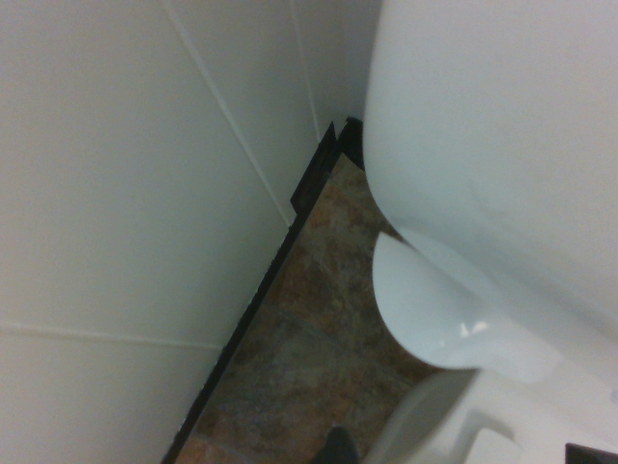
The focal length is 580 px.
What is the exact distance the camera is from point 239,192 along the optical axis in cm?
54.7

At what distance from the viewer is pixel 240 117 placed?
467 millimetres

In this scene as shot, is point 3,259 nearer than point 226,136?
Yes

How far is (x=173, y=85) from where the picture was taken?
1.147ft

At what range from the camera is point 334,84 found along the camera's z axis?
0.68 metres

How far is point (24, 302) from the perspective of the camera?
1.016 ft

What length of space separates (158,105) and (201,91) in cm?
4.6

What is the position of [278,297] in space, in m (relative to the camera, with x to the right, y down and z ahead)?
(-0.048, 0.108, 0.892)

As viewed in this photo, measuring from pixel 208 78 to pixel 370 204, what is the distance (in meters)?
0.56

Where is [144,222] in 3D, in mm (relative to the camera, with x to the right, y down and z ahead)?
(-112, -3, 397)

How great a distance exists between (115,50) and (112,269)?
0.503 feet

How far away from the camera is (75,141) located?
28.9 cm

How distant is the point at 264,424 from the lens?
2.802 ft

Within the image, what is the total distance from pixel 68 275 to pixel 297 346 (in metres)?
0.58

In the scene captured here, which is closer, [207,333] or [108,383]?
[108,383]

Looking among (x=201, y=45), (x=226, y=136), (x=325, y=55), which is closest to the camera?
(x=201, y=45)

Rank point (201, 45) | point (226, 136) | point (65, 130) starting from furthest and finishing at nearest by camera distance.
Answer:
point (226, 136) → point (201, 45) → point (65, 130)

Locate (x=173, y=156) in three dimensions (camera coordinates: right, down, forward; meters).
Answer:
(-0.091, -0.047, 0.391)

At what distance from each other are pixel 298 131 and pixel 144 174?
29.1cm

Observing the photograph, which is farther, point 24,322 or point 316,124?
point 316,124

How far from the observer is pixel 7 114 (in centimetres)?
23.9

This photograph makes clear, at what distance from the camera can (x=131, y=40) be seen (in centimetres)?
29.5

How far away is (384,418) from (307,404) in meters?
0.11
